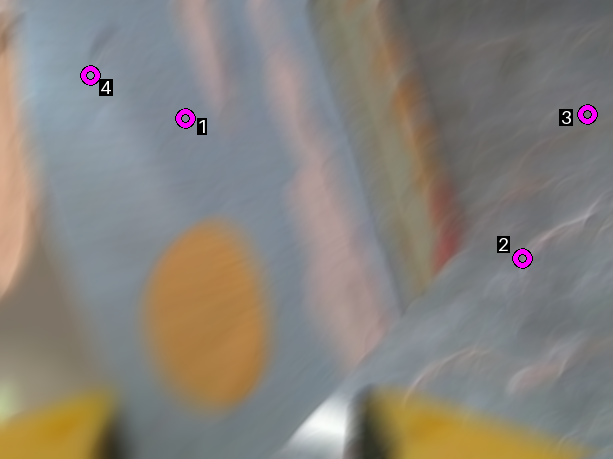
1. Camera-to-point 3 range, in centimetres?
Roughly 31.6 centimeters.
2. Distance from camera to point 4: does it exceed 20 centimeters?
No.
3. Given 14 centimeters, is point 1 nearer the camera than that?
Yes.
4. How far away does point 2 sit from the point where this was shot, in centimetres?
Roughly 32.7 centimeters.
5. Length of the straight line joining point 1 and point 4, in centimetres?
Roughly 2.3 centimeters.
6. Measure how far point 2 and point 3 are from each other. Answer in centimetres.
Roughly 7.5 centimeters.
